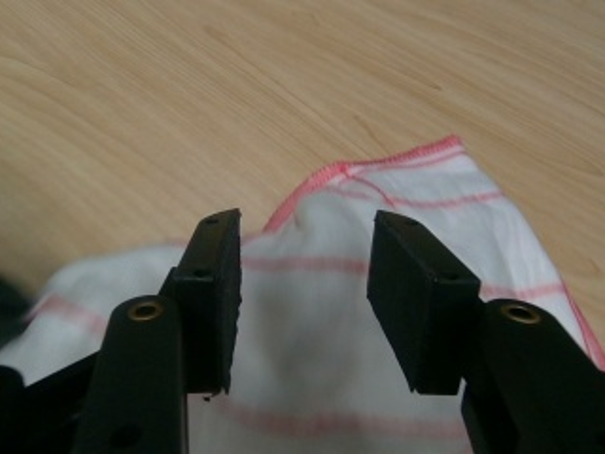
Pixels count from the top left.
[request] Give me the range from the camera to pixel 592,337. Use inches. Roughly is fine. Format: JSON
[reply] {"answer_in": 7}
[request] Of the two, pixel 343,69 and pixel 286,432, which is closest to the camera? Format: JSON
[reply] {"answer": "pixel 286,432"}
[request] Camera-to-pixel 488,159 range? Use inches. Roughly is fine. Format: JSON
[reply] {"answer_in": 9}
